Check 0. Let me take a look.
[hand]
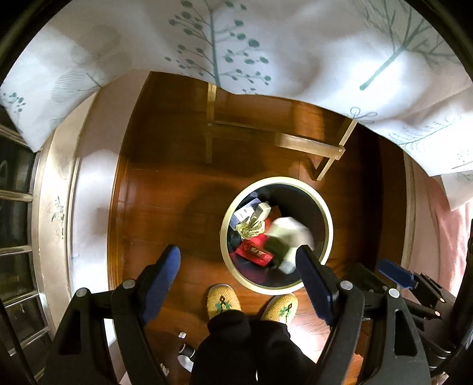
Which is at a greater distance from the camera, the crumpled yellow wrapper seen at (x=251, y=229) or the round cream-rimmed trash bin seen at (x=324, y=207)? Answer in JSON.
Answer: {"estimate": "crumpled yellow wrapper"}
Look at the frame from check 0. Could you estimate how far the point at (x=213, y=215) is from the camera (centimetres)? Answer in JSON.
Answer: {"estimate_cm": 57.1}
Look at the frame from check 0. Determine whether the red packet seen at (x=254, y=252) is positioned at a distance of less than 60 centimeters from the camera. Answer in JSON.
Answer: {"estimate": true}
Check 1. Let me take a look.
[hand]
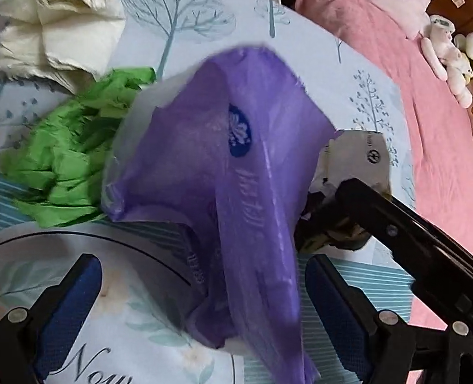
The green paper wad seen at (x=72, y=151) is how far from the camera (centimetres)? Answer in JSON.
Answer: {"estimate_cm": 10.1}
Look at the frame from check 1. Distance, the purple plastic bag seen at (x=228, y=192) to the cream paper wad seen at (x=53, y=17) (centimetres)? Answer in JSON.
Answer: {"estimate_cm": 13.9}
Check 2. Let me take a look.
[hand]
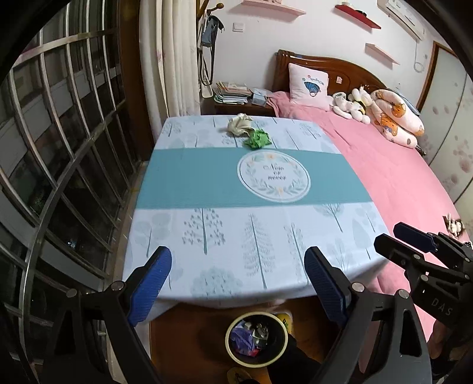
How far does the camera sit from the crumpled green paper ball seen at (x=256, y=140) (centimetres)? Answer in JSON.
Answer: {"estimate_cm": 51.6}
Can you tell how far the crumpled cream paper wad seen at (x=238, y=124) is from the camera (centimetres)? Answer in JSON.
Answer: {"estimate_cm": 56.7}
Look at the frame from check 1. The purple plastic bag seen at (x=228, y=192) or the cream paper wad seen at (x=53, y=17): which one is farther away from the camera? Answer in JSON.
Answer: {"estimate": "cream paper wad"}
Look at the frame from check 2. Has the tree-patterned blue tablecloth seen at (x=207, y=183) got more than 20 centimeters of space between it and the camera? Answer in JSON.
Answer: {"estimate": true}
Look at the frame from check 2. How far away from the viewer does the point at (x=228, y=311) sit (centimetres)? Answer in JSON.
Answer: {"estimate_cm": 78.7}
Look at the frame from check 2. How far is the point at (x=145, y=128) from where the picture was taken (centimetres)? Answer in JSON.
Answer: {"estimate_cm": 80.7}
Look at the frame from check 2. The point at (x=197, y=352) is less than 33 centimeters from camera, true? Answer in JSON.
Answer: {"estimate": false}
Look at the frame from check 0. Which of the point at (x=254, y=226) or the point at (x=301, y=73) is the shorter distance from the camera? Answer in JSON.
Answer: {"estimate": "point at (x=301, y=73)"}
